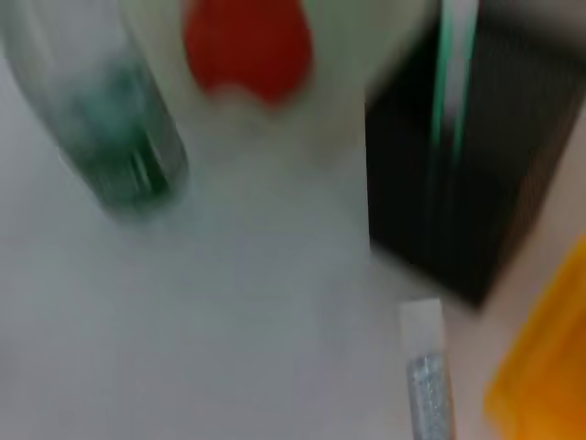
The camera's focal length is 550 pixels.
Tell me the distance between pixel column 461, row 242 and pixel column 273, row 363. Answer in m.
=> 0.113 m
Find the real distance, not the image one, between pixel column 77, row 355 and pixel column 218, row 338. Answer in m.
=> 0.077 m
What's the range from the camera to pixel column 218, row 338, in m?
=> 0.295 m
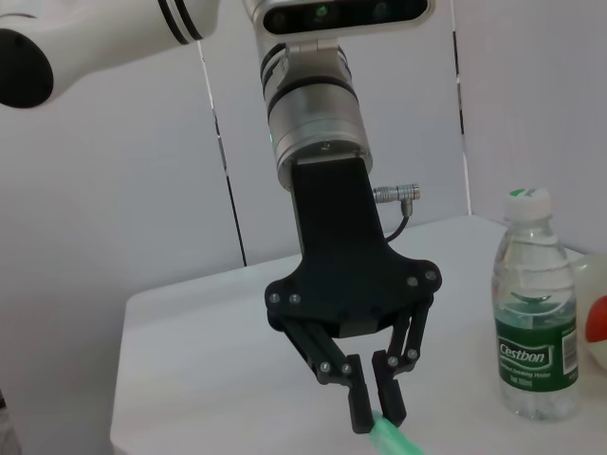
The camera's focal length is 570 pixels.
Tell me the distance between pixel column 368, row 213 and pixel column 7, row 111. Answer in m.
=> 0.696 m
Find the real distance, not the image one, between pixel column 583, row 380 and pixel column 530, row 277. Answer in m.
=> 0.136 m
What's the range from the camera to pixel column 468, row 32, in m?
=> 0.897 m
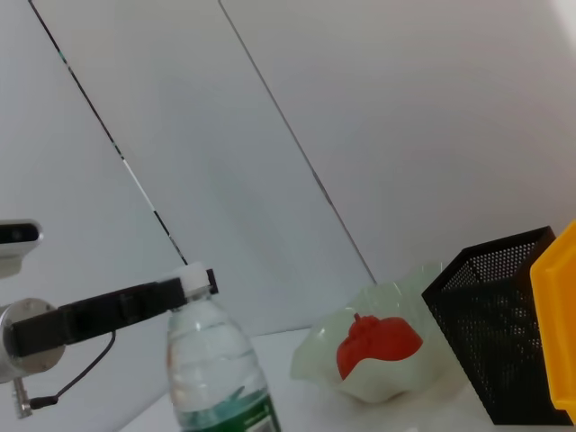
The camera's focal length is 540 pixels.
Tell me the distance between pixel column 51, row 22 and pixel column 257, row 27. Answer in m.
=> 0.480 m
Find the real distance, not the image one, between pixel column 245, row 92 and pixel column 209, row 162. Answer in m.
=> 0.155 m
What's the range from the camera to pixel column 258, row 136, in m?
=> 0.726 m
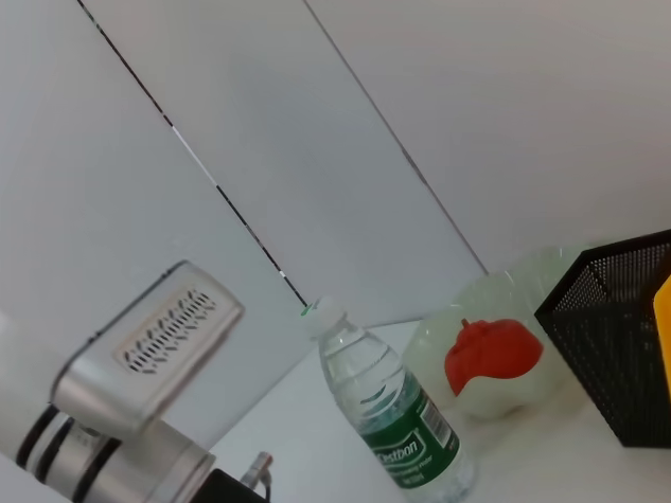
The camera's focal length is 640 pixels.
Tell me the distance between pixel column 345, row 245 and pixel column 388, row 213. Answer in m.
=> 0.121 m
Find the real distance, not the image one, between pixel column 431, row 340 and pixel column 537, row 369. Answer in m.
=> 0.180 m
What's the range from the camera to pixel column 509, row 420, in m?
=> 0.524 m
